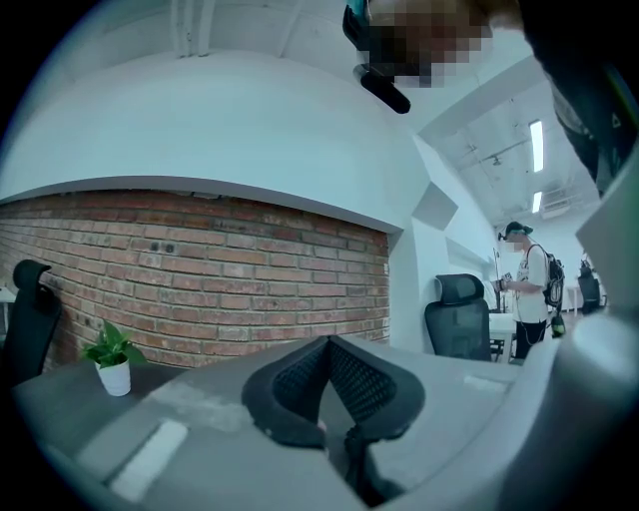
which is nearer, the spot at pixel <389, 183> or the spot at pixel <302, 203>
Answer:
The spot at pixel <302, 203>, it seems.
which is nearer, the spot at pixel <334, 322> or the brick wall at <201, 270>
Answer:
The brick wall at <201, 270>, it seems.
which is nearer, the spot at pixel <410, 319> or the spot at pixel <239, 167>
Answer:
The spot at pixel <239, 167>, it seems.
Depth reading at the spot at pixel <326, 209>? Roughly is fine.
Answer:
About 61 cm from the camera.
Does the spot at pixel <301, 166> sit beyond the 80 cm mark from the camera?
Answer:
No.
